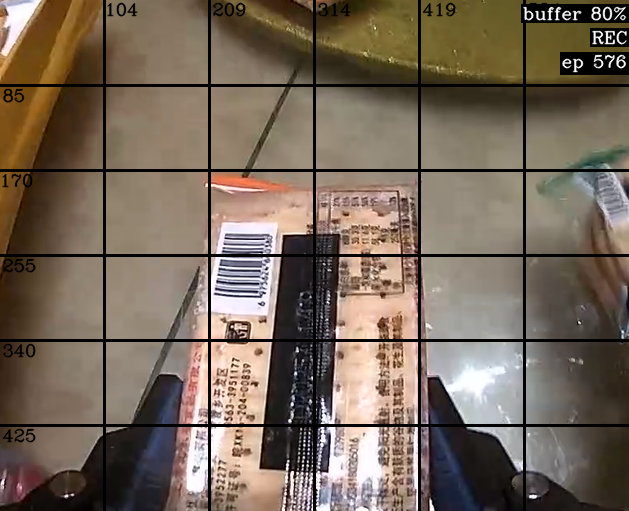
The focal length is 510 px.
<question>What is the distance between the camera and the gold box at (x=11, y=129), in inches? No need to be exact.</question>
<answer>6 inches</answer>
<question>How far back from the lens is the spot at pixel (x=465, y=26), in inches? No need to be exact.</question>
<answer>10 inches</answer>
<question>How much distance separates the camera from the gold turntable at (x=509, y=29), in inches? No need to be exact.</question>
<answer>10 inches</answer>
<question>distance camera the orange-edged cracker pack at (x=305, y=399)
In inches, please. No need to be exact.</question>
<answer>4 inches</answer>
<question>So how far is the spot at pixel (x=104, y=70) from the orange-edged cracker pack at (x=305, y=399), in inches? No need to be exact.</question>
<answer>9 inches</answer>
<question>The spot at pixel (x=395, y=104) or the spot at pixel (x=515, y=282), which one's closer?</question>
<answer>The spot at pixel (x=515, y=282)</answer>
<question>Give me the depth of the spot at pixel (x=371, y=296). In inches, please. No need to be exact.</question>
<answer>5 inches</answer>
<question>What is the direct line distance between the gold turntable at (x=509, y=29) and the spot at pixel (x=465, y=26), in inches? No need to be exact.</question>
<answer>1 inch</answer>
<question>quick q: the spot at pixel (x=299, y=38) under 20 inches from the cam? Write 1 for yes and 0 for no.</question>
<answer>1</answer>
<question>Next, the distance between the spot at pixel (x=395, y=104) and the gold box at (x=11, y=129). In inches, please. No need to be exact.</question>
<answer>7 inches</answer>
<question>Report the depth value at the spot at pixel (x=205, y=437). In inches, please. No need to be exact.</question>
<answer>4 inches</answer>
